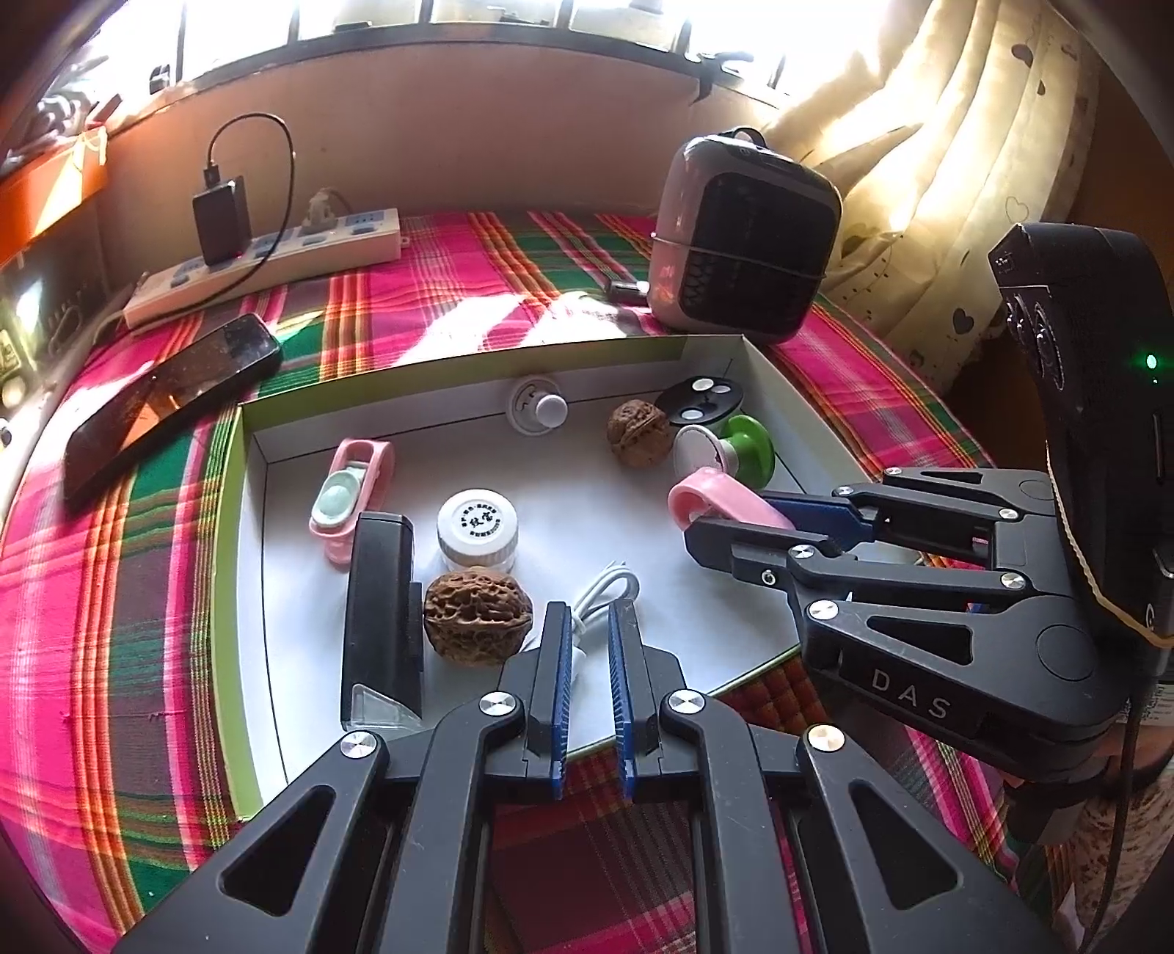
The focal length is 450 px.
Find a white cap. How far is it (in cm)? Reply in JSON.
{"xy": [475, 521], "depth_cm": 14.2}
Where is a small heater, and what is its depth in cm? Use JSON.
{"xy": [748, 223], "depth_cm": 21.4}
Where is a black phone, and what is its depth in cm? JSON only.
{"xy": [234, 356], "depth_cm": 18.6}
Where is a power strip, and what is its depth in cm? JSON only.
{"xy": [360, 240], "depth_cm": 26.8}
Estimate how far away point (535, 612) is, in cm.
14.7
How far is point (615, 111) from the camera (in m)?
0.356
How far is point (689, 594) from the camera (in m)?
0.161
